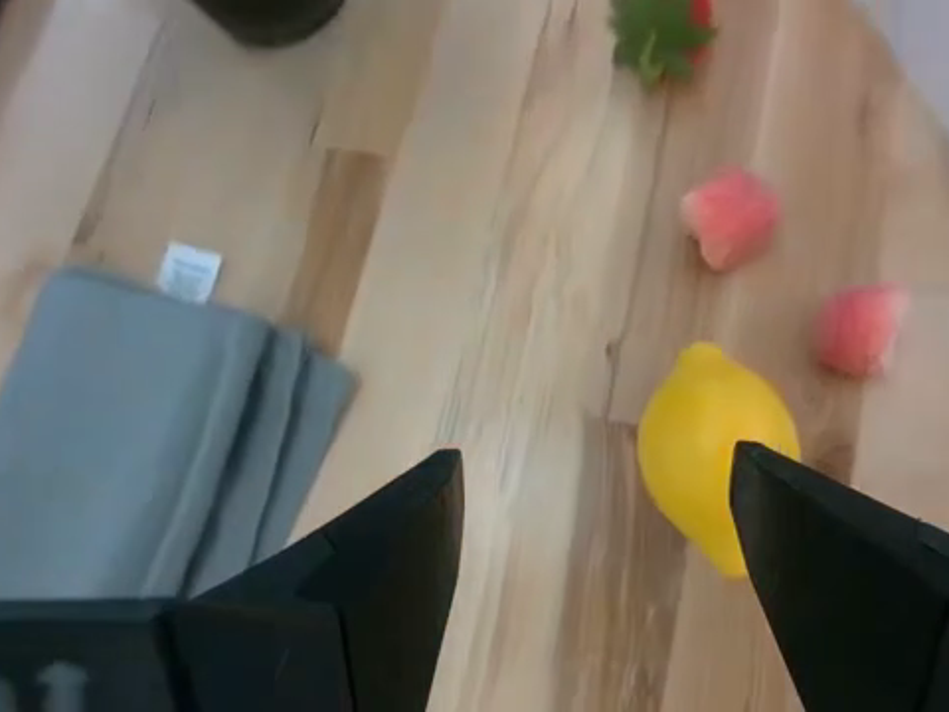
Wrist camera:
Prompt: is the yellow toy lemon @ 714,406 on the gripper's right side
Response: yes

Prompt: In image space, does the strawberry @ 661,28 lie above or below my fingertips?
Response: above

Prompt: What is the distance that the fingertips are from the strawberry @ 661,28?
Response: 17.2 cm

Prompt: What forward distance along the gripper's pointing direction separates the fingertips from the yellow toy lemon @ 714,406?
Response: 5.8 cm

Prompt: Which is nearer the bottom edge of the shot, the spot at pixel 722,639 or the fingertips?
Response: the spot at pixel 722,639

